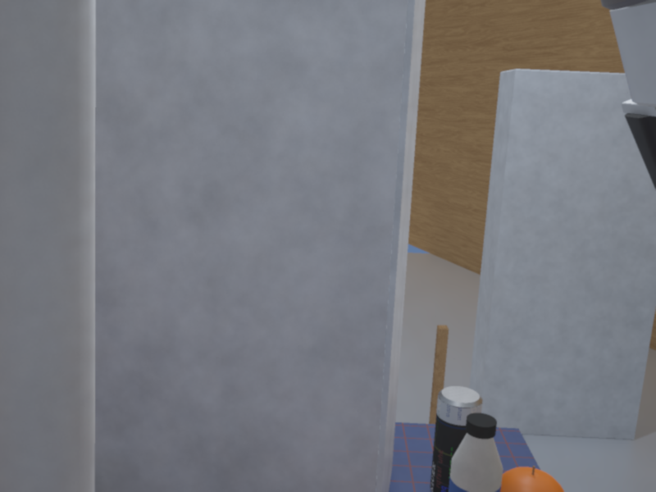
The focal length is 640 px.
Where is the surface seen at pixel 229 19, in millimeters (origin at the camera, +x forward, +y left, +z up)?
(552, 86, 196)

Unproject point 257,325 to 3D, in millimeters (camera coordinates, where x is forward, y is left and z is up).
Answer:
(609, 68, -76)

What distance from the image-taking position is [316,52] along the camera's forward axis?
545 mm

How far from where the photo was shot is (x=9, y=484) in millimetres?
311

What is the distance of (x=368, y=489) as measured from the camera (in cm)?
62.5

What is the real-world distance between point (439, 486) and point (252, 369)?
1.036 ft

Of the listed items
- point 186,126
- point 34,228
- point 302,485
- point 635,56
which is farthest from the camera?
point 302,485

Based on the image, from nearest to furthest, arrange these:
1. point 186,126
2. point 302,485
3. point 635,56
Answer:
point 635,56 < point 186,126 < point 302,485

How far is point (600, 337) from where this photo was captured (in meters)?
2.305

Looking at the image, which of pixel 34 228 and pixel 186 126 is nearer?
pixel 34 228

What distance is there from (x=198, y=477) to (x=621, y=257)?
197.4 centimetres

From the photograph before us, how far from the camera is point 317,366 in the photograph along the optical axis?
23.89 inches

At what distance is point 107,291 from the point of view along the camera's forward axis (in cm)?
63.0

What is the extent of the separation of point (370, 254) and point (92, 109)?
1.061 ft

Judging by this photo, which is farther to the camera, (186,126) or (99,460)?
(99,460)

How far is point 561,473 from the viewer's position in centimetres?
215.3

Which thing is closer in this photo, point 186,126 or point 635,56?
point 635,56

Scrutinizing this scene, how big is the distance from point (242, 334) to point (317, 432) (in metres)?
0.121

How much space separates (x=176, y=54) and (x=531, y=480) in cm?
57.3

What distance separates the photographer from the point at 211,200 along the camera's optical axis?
590 millimetres

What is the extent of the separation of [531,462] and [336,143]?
22.50 inches

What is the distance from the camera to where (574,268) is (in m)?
2.251

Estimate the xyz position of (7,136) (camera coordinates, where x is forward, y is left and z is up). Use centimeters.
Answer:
(27.3, 13.7, 4.7)
